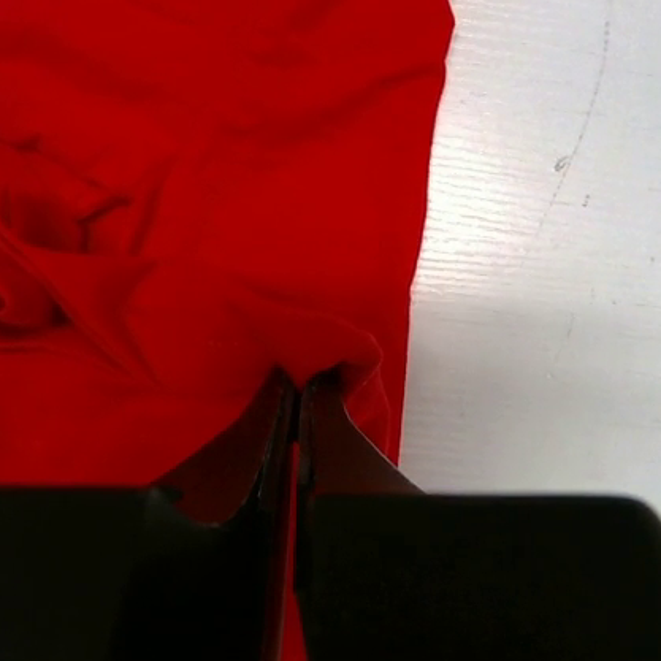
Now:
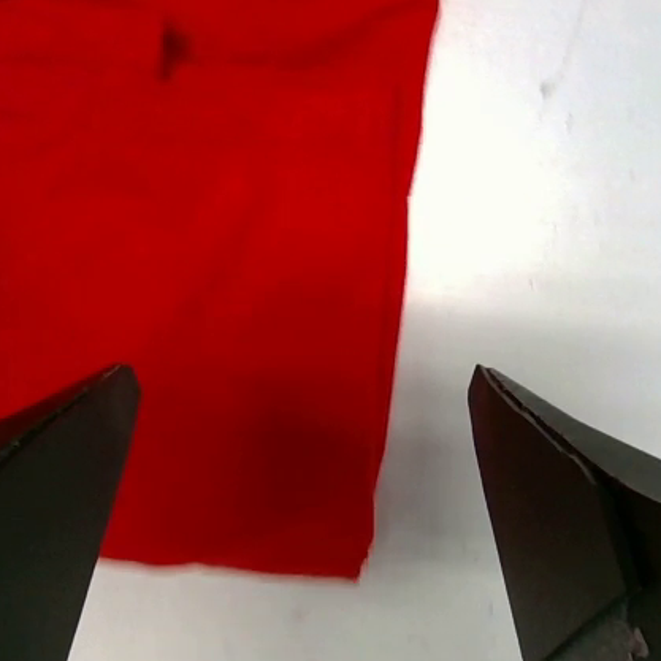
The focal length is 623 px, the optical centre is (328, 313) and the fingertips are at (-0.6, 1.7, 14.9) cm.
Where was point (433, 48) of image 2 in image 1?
[441, 119]
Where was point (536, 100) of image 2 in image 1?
[551, 179]
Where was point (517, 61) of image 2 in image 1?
[531, 135]
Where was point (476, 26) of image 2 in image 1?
[487, 97]
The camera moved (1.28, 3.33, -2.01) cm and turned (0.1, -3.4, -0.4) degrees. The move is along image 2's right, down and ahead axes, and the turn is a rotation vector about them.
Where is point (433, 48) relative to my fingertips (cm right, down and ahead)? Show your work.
Match in image 1: (441, 119)
Lens distortion: small
Corrected for the turn = (441, 119) rotated by (-0.1, 3.4, 0.4) degrees = (481, 119)
Parallax in y = 119 - 48 = 71 px
Pixels from centre = 119 - 313 = -194 px
Depth = (focal length * move down - pixels from centre * move ahead) / parallax = (623 * 3.33 - (-194) * (-2.01)) / 71 = (2074.59 - 389.94) / 71 = 1684.65 / 71 = 23.7 cm
Right of the camera = (x - centre x) * depth / focal length = (433 - 328) * 23.7 / 623 = 4.0 cm
Down from the camera = (y - centre y) * depth / focal length = (48 - 313) * 23.7 / 623 = -10.1 cm
Offset = (right, down, depth) - fingertips = (4.0, -10.1, 23.7) - (-0.6, 1.7, 14.9) = (4.6, -11.8, 8.8) cm
Between the fingers? no
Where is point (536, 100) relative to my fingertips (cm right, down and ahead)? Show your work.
Match in image 1: (551, 179)
Lens distortion: small
Corrected for the turn = (551, 179) rotated by (-0.1, 3.4, 0.4) degrees = (595, 179)
Parallax in y = 179 - 100 = 79 px
Pixels from centre = 179 - 313 = -134 px
Depth = (focal length * move down - pixels from centre * move ahead) / parallax = (623 * 3.33 - (-134) * (-2.01)) / 79 = (2074.59 - 269.34) / 79 = 1805.25 / 79 = 22.9 cm
Right of the camera = (x - centre x) * depth / focal length = (536 - 328) * 22.9 / 623 = 7.6 cm
Down from the camera = (y - centre y) * depth / focal length = (100 - 313) * 22.9 / 623 = -7.8 cm
Offset = (right, down, depth) - fingertips = (7.6, -7.8, 22.9) - (-0.6, 1.7, 14.9) = (8.2, -9.5, 8.0) cm
Between the fingers? no
